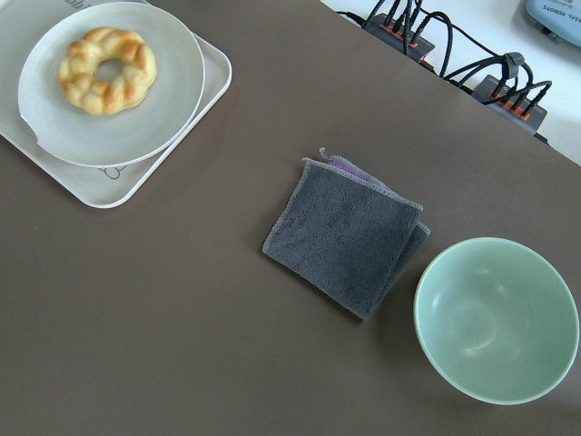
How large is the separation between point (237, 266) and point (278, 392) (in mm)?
123

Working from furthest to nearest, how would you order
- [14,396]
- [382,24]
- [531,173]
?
1. [382,24]
2. [531,173]
3. [14,396]

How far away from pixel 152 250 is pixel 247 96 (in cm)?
19.6

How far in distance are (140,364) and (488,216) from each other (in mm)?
370

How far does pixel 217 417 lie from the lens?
0.38 meters

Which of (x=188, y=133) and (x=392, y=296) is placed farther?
(x=188, y=133)

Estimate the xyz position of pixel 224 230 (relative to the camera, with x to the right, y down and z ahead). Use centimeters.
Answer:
(-6.8, 1.4, 42.7)

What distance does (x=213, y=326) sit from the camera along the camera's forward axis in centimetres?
40.1

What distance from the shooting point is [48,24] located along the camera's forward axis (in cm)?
49.9

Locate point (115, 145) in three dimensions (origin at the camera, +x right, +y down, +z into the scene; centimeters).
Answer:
(-18.7, -7.5, 44.7)

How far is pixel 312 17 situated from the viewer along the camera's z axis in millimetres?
495

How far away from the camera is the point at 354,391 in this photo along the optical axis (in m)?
0.38

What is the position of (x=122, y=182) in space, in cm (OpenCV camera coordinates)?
(-17.8, -3.6, 44.0)

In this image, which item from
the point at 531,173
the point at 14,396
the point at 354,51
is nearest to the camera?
the point at 14,396

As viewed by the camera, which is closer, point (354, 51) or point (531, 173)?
point (531, 173)

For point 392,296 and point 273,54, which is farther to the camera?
point 273,54

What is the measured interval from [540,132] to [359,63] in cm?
27.1

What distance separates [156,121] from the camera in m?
0.45

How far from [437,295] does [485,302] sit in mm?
47

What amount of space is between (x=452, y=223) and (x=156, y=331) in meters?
0.31

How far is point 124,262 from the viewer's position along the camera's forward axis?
1.375ft

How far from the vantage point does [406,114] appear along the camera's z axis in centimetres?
45.8

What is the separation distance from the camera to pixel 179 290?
411 mm
